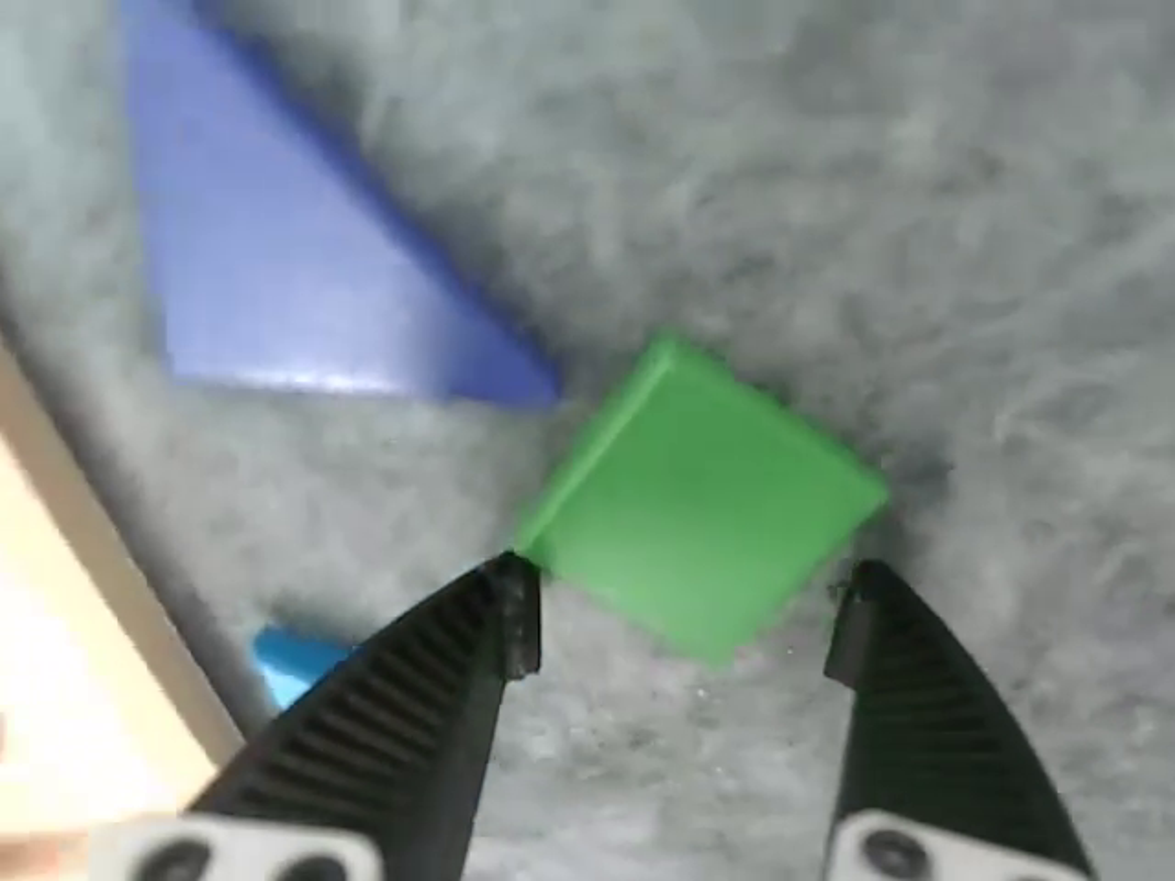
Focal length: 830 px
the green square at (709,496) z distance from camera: 0.11 m
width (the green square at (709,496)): 0.04 m
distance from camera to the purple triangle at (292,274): 0.09 m
